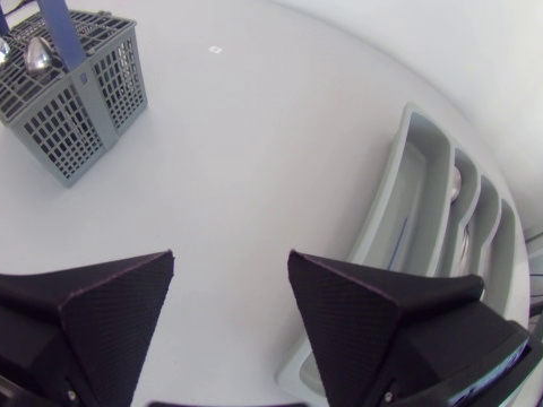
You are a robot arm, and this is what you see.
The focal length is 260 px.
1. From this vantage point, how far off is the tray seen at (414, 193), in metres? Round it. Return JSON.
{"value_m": 0.31}
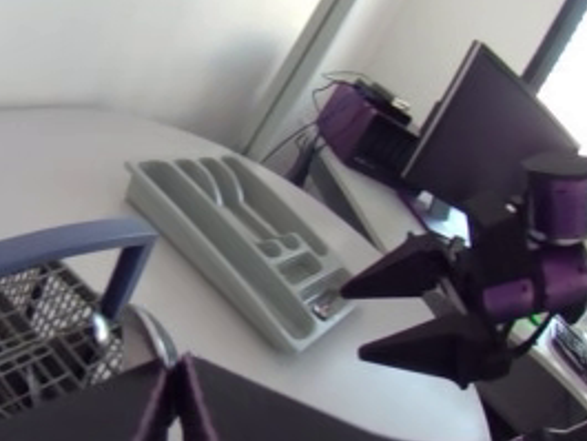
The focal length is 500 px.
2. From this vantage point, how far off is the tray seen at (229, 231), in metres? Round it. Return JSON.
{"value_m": 0.72}
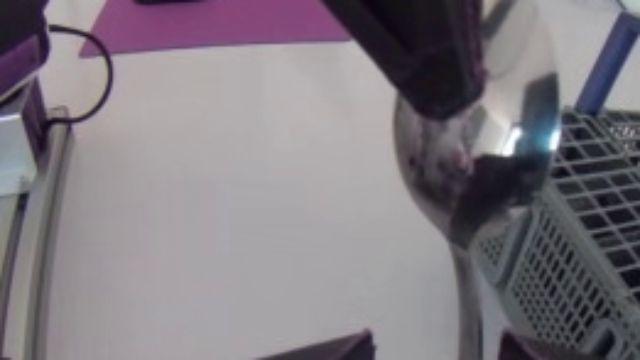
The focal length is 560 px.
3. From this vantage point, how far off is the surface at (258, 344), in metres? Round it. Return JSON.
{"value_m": 0.36}
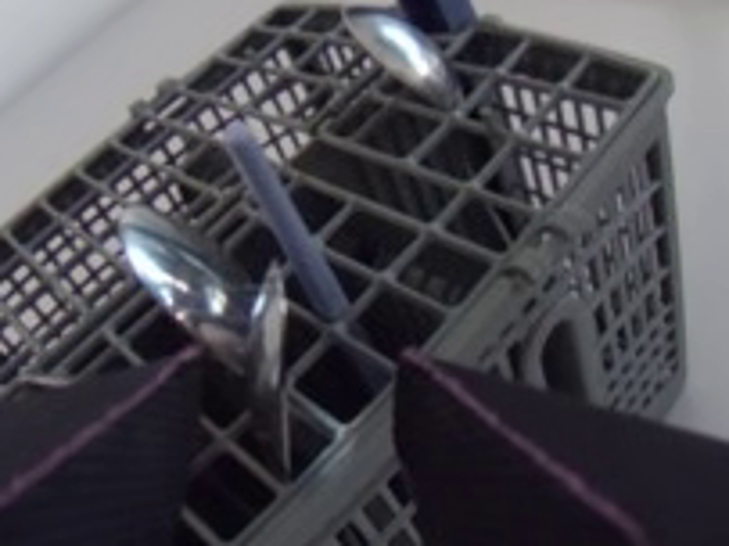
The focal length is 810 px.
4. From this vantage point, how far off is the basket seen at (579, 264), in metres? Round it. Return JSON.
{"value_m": 0.17}
